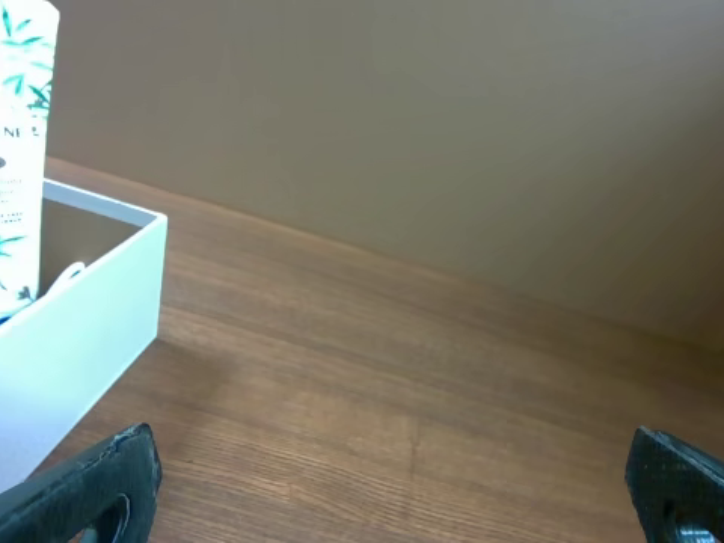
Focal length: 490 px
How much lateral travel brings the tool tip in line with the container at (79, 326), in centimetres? left by 17.1 centimetres
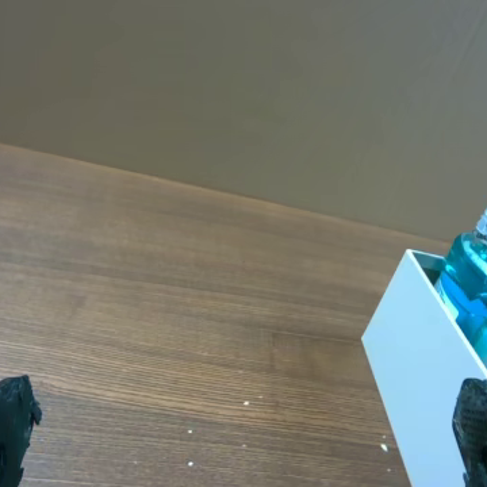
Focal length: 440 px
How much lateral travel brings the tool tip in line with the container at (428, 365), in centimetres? right by 12.7 centimetres
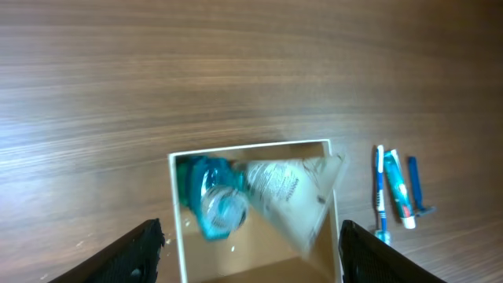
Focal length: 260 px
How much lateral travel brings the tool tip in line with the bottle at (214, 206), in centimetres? left by 2.7 centimetres
